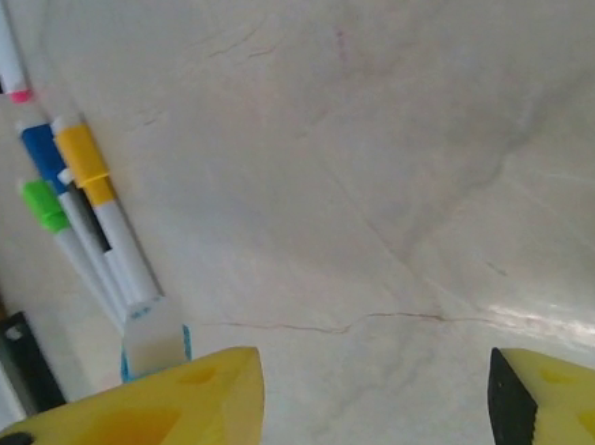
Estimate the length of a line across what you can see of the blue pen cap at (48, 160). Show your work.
Actual size ≈ 3.5 cm
Endpoints: (32, 127), (64, 191)
Size in pixels = √((64 − 32)² + (191 − 127)²) = 72 px
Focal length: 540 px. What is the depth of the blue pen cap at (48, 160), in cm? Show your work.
Depth = focal length × actual size / size in pixels = 540 × 3.5 / 72 = 26.2 cm
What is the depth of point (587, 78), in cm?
9.1
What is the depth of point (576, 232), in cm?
10.1
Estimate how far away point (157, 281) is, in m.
0.231
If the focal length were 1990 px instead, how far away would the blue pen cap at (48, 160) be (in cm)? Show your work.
Depth = focal length × actual size / size in pixels = 1990 × 3.5 / 72 = 96.7 cm
